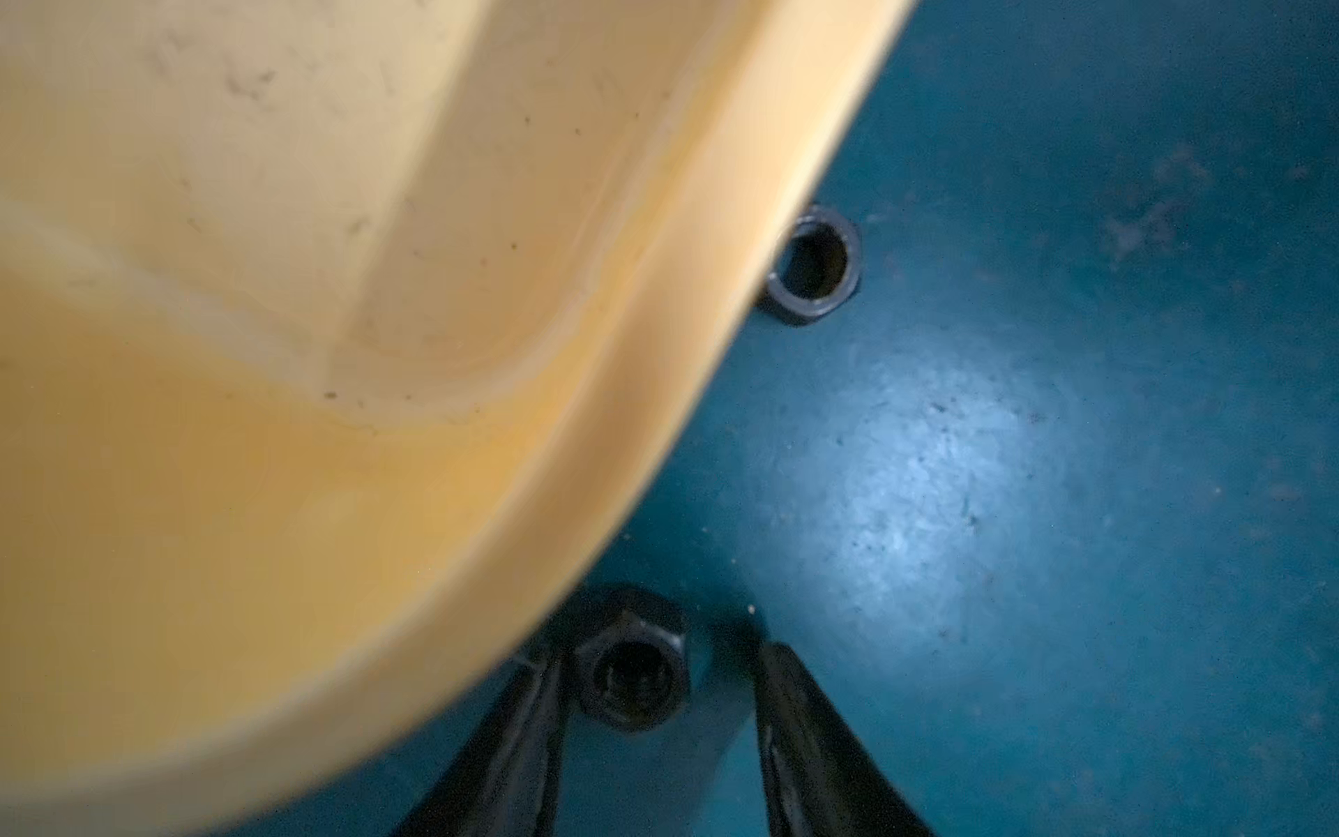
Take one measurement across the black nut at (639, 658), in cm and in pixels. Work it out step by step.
Physical size: about 2.0 cm
Edges: (573, 661), (686, 656)
Size in pixels = sqrt((686 - 573)^2 + (661 - 656)^2) = 113 px
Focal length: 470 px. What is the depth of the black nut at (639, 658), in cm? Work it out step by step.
Depth = focal length * physical size / size in pixels = 470 * 2.0 / 113 = 8.3 cm
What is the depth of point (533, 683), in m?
0.081
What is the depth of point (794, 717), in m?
0.074
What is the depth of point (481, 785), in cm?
6.2
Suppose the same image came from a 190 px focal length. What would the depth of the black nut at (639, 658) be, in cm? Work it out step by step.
Depth = focal length * physical size / size in pixels = 190 * 2.0 / 113 = 3.4 cm
